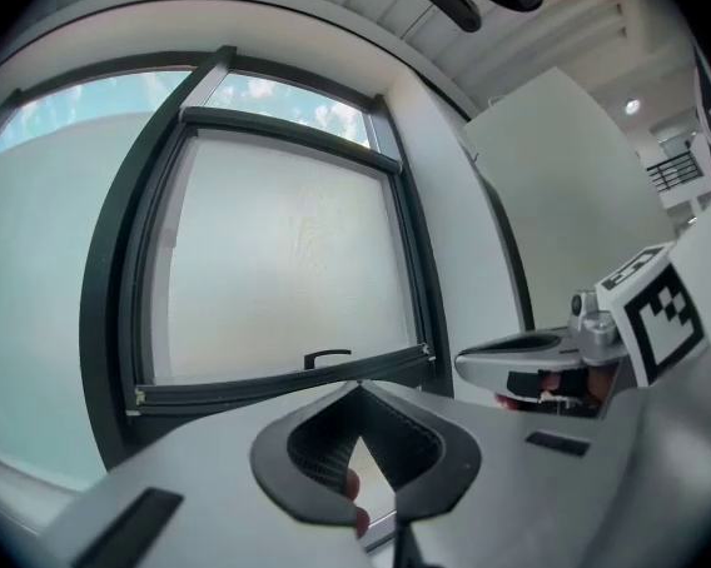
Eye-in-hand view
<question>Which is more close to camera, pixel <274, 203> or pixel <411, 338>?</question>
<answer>pixel <274, 203></answer>
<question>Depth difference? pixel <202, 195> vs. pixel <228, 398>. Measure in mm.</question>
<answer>111 mm</answer>
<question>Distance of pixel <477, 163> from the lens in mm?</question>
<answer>517 mm</answer>
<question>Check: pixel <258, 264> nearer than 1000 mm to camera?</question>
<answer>yes</answer>
